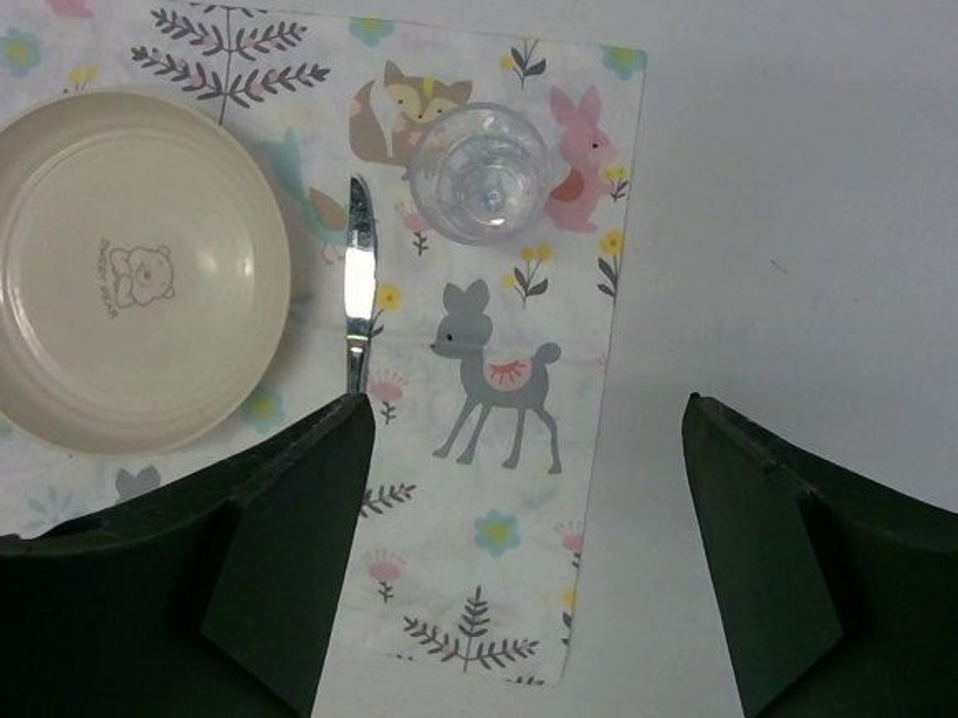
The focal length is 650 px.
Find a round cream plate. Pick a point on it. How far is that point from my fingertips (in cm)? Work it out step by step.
Where the fingertips would meet: at (523, 409), depth ≈ 14.9 cm
Round cream plate: at (144, 258), depth ≈ 36.5 cm
Ahead = object depth - fingertip depth = 36.5 - 14.9 = 21.6 cm
Right of the fingertips ≈ -21.4 cm
Down from the fingertips ≈ -5.4 cm
Straight-line distance = √(ahead² + right² + down²) = √(21.6² + (-21.4)² + (-5.4)²) = 30.9 cm
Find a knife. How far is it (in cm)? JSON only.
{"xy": [361, 253], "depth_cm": 36.1}
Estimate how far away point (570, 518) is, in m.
0.361
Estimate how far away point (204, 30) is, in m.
0.362
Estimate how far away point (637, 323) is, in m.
0.357
